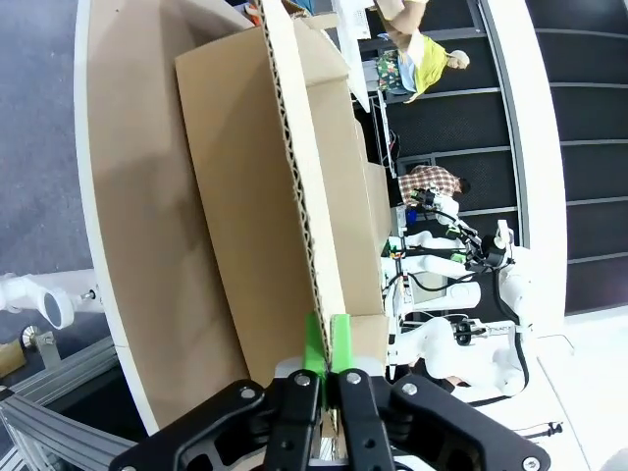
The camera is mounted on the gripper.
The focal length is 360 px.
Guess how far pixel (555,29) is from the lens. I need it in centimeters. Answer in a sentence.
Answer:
The camera sees pixel (555,29) at a depth of 348.3 centimeters.
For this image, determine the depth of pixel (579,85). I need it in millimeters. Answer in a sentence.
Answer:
In camera coordinates, pixel (579,85) has a depth of 3547 millimeters.
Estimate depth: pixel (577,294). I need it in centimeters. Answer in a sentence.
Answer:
The camera sees pixel (577,294) at a depth of 414.9 centimeters.
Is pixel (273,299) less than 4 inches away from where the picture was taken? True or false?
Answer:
False
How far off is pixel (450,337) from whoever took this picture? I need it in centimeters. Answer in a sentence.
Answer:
Measured from the camera, pixel (450,337) is 116.0 centimeters away.
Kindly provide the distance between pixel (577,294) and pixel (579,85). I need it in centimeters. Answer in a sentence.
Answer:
Measured in 3D, the distance from pixel (577,294) to pixel (579,85) is 297.8 centimeters.
